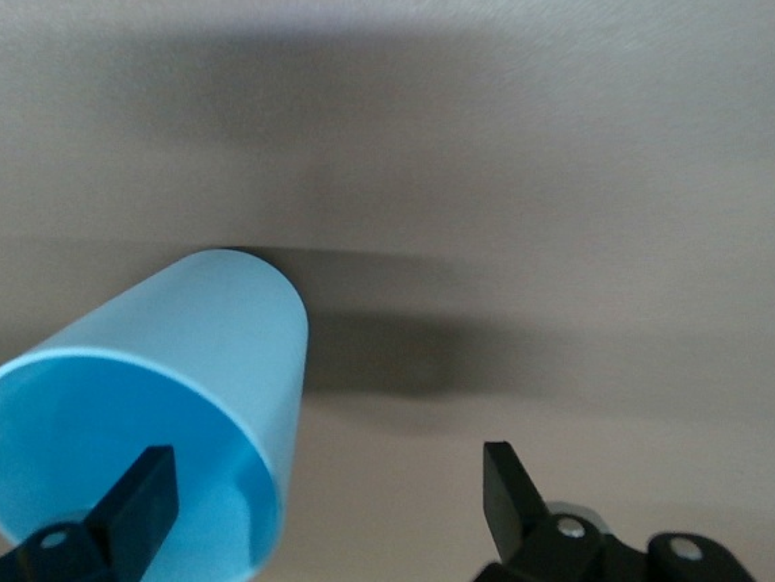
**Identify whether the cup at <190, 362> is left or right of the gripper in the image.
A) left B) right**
A

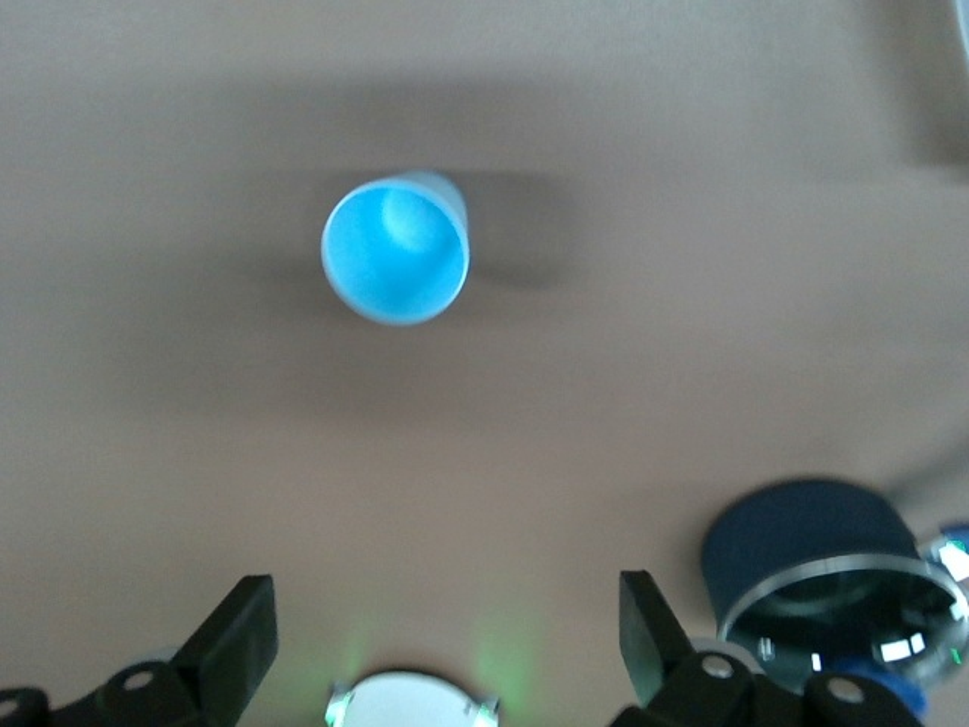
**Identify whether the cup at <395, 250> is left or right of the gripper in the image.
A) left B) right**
A

